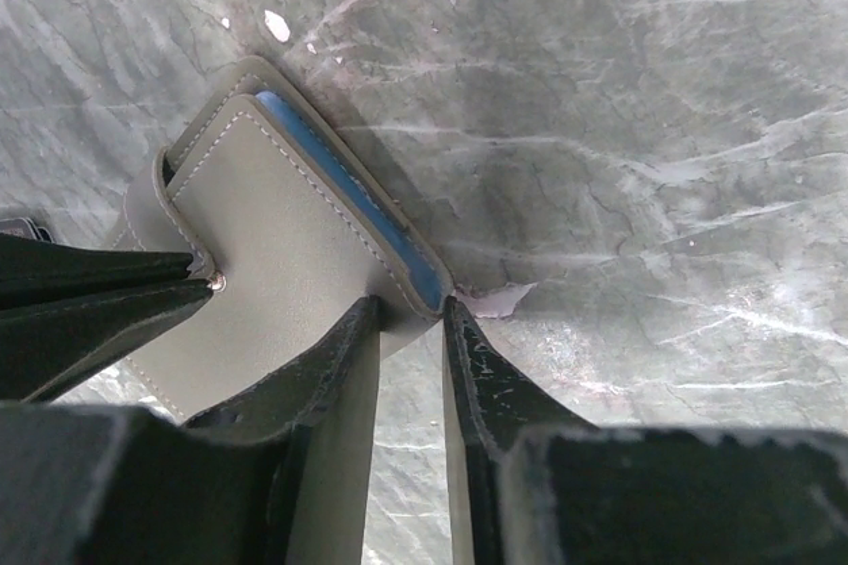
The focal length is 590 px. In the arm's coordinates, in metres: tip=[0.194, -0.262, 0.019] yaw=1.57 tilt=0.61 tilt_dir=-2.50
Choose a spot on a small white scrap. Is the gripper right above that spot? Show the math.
Small white scrap: pixel (277, 27)
Spot straight below the gripper: (414, 312)
Offset right in the image ≈ -0.040 m
Offset up in the image ≈ 0.067 m
Image right, in the arm's axes = (cos(yaw), sin(yaw)) = (cos(1.57), sin(1.57)) = (0.001, 1.000)
Image up, in the arm's axes = (-sin(yaw), cos(yaw)) = (-1.000, 0.001)
Move = offset right × image right + offset up × image up = -0.040 × (0.001, 1.000) + 0.067 × (-1.000, 0.001) = (-0.067, -0.040) m
New position = tip + move = (0.194, -0.262) + (-0.067, -0.040) = (0.127, -0.302) m
Distance to move = √((-0.067)² + (-0.040)²) = 0.078 m
Lined up (within 0.02 m)? 0.078 ≥ 0.02, so no
